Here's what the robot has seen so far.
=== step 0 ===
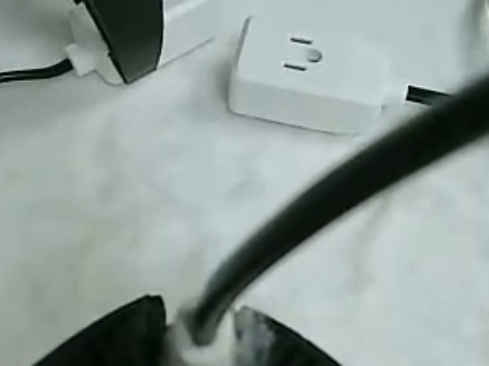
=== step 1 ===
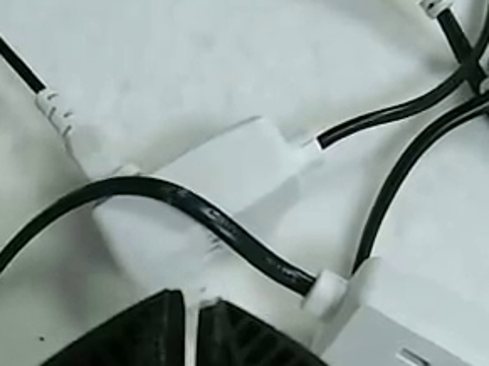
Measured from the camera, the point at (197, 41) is 9.1 inches away.
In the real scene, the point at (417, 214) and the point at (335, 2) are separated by 2.8 inches, point to point.
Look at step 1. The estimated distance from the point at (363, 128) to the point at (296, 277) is 2.3 inches.
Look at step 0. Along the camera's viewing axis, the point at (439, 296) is 8.9 inches out.
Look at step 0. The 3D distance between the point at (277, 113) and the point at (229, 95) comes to 0.7 inches.
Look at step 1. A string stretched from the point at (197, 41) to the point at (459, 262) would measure 3.9 inches.
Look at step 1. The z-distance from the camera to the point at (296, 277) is 6.8 inches.
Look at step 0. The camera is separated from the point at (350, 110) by 9.8 inches.
